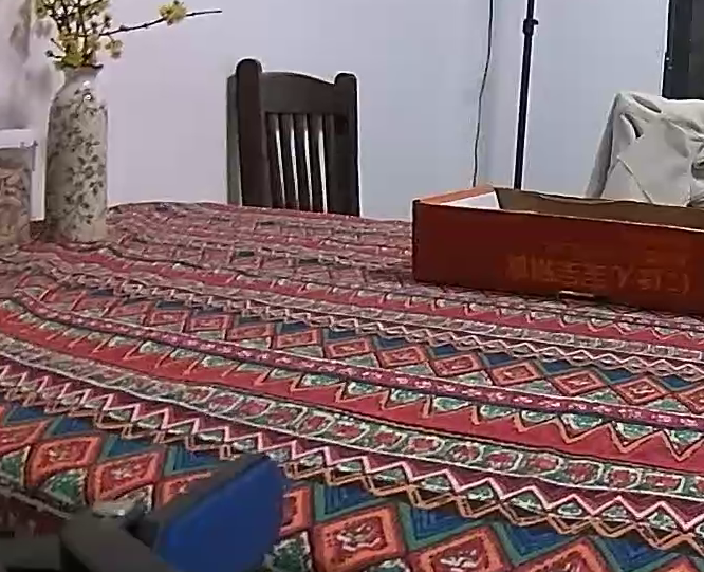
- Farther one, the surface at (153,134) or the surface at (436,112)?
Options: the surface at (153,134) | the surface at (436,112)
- the surface at (436,112)
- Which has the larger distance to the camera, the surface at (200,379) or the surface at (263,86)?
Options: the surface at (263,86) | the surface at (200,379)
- the surface at (263,86)
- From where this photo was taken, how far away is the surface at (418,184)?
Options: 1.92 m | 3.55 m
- 1.92 m
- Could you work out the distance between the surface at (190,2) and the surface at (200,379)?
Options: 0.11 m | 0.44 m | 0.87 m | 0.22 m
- 0.87 m
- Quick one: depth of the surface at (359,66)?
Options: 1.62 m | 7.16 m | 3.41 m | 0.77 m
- 1.62 m
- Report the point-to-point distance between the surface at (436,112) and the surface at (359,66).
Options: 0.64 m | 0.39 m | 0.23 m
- 0.39 m
